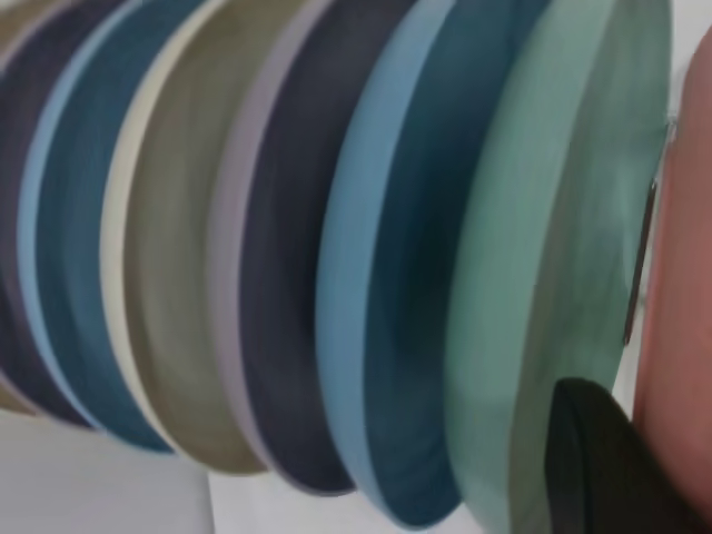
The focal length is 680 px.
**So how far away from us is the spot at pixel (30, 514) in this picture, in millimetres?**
That's 435 millimetres.

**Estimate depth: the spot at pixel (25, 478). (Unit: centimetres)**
Close to 43.7 centimetres.

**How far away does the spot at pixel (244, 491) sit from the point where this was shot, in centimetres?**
Somewhere near 48.6 centimetres.

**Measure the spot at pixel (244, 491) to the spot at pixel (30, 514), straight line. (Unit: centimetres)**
About 13.6 centimetres.

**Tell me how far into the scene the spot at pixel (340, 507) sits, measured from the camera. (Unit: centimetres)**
Depth: 45.0 centimetres.

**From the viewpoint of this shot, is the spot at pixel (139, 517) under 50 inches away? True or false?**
True

